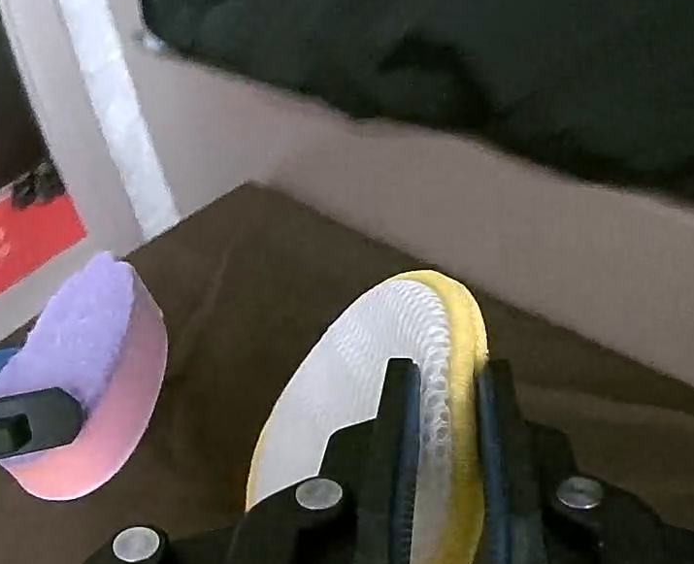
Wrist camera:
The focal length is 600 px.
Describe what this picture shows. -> A black gripper's jaws are around the edge of a white mesh object with a yellow rim, above a dark brown surface, with a fuzzy purple and pink object to the left and black fabric at the top.
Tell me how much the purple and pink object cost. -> Can't tell from the photo.
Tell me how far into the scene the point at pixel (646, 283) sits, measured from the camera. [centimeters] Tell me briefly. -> Around 27.8cm.
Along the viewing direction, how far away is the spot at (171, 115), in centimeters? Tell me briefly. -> It's about 69.6cm away.
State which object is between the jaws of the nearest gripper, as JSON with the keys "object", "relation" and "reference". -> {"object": "white mesh item with yellow edge", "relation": "between", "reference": "black gripper jaws"}
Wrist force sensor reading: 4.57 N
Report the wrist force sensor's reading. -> 4.57 N
